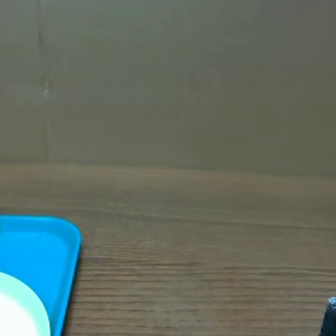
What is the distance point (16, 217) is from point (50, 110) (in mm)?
220

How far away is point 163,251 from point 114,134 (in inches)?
10.13

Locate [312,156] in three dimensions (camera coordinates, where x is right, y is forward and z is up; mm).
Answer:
(236, 633, 17)

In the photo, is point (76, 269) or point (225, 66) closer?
point (76, 269)

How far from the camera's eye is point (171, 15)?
0.545 meters

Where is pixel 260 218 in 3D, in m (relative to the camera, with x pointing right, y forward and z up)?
(0.121, 0.501, -0.068)

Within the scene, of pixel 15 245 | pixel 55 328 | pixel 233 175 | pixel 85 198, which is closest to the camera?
pixel 55 328

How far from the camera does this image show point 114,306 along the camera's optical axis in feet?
1.109

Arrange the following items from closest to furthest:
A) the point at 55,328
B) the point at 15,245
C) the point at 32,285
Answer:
the point at 55,328 < the point at 32,285 < the point at 15,245

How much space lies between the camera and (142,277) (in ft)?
1.242

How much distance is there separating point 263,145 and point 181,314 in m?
0.363

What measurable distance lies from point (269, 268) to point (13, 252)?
280 millimetres

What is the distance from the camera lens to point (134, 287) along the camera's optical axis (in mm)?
365

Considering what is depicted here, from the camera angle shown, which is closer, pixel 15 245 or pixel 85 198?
pixel 15 245

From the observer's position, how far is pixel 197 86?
58.5 centimetres

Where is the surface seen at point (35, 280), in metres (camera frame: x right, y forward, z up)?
(-0.133, 0.359, -0.112)

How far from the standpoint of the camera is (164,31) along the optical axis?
553 millimetres

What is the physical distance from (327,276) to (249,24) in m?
0.357

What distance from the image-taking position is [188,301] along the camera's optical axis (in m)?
0.351

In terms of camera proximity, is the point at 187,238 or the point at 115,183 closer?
the point at 187,238

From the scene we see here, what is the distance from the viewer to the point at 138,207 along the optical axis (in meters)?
0.507

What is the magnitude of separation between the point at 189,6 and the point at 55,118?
0.267m

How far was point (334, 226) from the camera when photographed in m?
0.496
